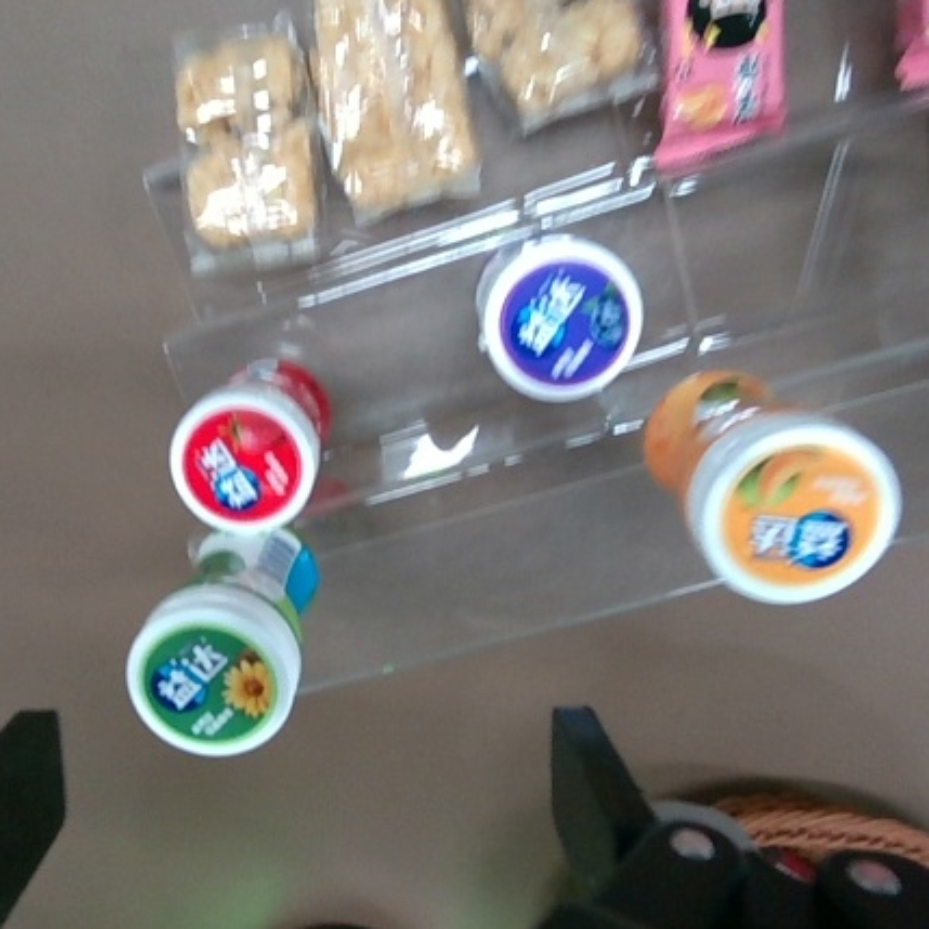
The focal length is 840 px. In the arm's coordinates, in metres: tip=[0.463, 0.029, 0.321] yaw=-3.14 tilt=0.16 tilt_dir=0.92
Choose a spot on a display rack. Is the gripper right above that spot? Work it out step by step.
Display rack: pixel (479, 516)
Spot straight below the gripper: (406, 379)
Offset right in the picture ≈ 0.042 m
Offset up in the picture ≈ -0.083 m
Picture right, in the arm's axes = (cos(yaw), sin(yaw)) = (cos(-3.14), sin(-3.14)) = (-1.000, -0.002)
Picture up, in the arm's axes = (-sin(yaw), cos(yaw)) = (0.002, -1.000)
Move = offset right * picture right + offset up * picture up = 0.042 * (-1.000, -0.002) + (-0.083) * (0.002, -1.000) = (-0.042, 0.083) m
New position = tip + move = (0.463, 0.029) + (-0.042, 0.083) = (0.421, 0.112) m
Length of the move = sqrt((-0.042)^2 + 0.083^2) = 0.093 m
Lined up (within 0.02 m)? 0.093 >= 0.02, so no
